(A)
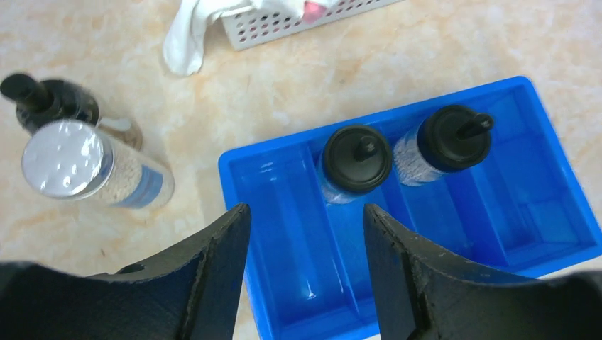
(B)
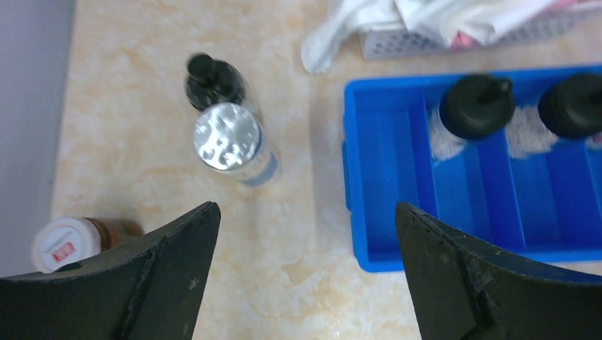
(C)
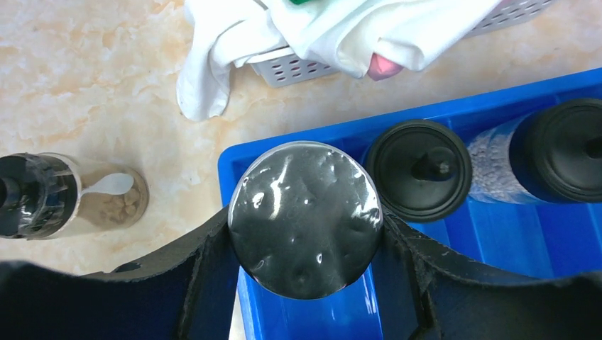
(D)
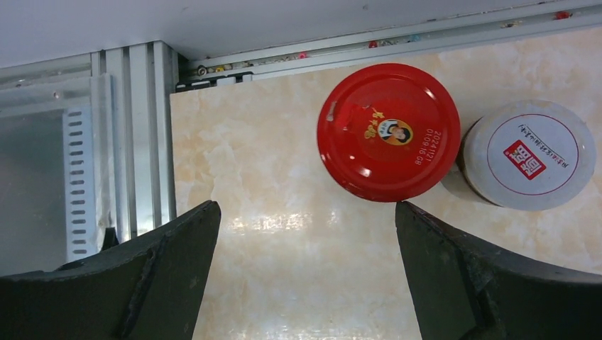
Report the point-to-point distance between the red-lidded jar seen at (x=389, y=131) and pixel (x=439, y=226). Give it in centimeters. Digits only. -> 5.2
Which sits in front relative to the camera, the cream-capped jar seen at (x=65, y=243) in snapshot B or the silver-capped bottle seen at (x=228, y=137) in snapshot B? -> silver-capped bottle
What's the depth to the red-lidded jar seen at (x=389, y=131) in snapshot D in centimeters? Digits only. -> 14.3
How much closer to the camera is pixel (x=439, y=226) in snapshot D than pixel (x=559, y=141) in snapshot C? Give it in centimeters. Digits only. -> 6.3
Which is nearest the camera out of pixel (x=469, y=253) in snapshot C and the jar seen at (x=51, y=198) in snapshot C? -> jar seen at (x=51, y=198) in snapshot C
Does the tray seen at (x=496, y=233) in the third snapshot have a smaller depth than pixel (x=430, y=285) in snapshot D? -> no
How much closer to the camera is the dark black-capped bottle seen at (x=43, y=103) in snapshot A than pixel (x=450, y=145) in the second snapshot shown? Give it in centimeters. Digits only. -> 10.5
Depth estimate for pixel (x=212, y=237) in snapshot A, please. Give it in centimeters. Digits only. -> 9.6
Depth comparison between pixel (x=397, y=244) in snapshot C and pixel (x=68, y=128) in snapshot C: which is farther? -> pixel (x=68, y=128) in snapshot C
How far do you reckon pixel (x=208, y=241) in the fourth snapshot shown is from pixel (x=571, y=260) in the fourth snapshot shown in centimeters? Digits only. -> 27.8
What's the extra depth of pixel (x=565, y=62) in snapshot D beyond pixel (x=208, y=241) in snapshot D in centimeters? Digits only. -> 11.2
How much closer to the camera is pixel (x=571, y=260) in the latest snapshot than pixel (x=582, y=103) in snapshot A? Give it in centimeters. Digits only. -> 18.8
